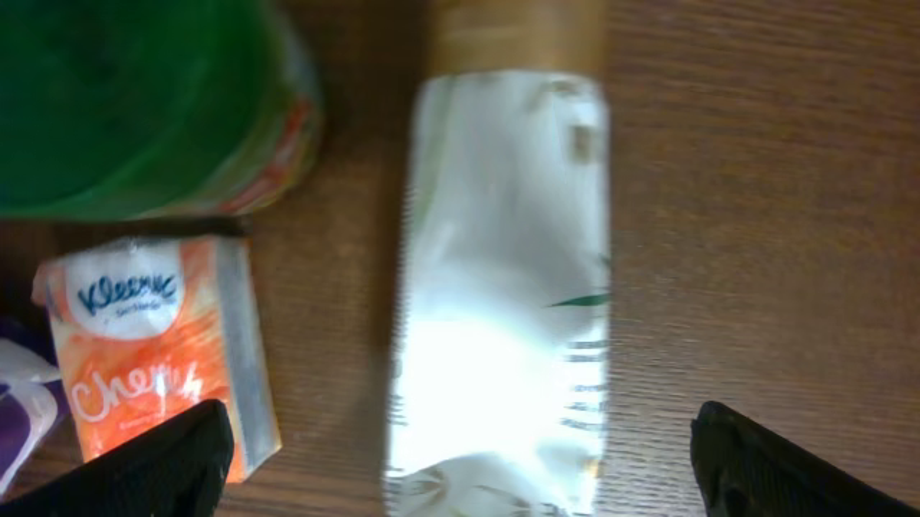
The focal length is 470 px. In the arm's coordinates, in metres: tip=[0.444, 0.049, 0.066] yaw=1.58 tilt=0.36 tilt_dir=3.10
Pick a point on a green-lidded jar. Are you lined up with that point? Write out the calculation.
Green-lidded jar: at (161, 109)
Going straight down, the gripper lands at: (453, 372)
Error right in the picture ≈ -0.051 m
Error up in the picture ≈ 0.061 m
Picture right, in the arm's axes = (cos(yaw), sin(yaw)) = (cos(1.58), sin(1.58)) = (-0.009, 1.000)
Picture up, in the arm's axes = (-sin(yaw), cos(yaw)) = (-1.000, -0.009)
Move = error right * picture right + error up * picture up = -0.051 * (-0.009, 1.000) + 0.061 * (-1.000, -0.009) = (-0.061, -0.052) m
New position = tip + move = (0.444, 0.049) + (-0.061, -0.052) = (0.383, -0.003) m
Length of the move = sqrt((-0.061)^2 + (-0.052)^2) = 0.080 m
Lined up (within 0.02 m)? 0.080 >= 0.02, so no
